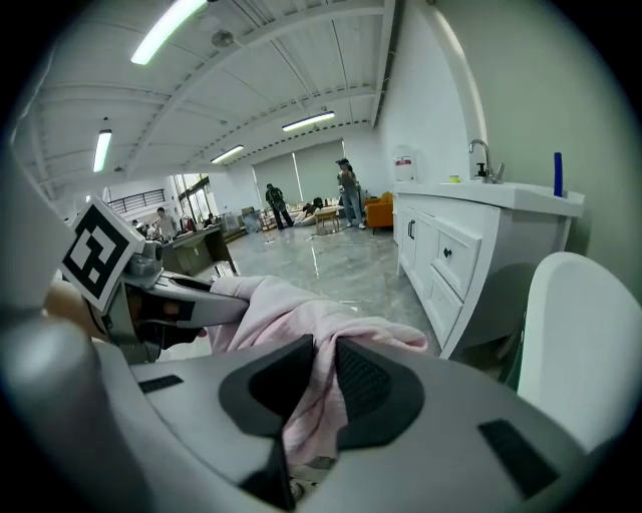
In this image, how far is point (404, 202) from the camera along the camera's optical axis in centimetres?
94.0

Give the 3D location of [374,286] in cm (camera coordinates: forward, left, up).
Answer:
(129.3, -45.5, -22.3)

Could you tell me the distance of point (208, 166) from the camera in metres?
4.017

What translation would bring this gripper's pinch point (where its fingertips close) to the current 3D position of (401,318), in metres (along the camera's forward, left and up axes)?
(0.798, -0.525, -0.325)

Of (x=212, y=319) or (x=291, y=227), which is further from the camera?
(x=291, y=227)

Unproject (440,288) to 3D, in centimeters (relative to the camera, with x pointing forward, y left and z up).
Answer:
(54.6, -49.8, -11.5)

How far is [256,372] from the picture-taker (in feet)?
0.181

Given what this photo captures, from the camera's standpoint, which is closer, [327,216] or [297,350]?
[297,350]

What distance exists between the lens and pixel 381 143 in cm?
338.0

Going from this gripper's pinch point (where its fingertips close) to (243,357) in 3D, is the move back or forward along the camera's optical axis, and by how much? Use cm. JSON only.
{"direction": "back", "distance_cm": 4.2}

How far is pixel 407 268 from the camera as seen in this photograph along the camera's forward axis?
1043 mm

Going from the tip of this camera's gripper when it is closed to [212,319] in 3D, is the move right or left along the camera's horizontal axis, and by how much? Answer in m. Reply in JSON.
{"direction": "left", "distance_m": 0.099}

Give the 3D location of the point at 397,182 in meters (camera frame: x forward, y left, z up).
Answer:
(1.774, -0.991, 1.036)

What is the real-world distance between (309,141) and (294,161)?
821mm

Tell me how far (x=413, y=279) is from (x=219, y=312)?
1.056 metres

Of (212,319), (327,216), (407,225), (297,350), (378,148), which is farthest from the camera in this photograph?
(378,148)

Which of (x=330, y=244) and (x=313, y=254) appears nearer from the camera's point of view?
(x=313, y=254)

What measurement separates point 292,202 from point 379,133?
138.94 inches

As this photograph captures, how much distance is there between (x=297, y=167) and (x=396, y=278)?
488.8 cm

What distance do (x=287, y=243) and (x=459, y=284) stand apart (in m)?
2.996

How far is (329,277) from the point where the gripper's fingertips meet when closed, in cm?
148.7

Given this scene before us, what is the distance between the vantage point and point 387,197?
9.948 feet

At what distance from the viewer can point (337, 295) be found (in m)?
1.288

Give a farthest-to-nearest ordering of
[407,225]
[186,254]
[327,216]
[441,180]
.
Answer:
[327,216] → [186,254] → [441,180] → [407,225]

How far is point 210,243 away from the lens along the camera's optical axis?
201.4cm

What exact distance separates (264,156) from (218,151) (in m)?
1.573

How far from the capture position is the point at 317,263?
1.975 m
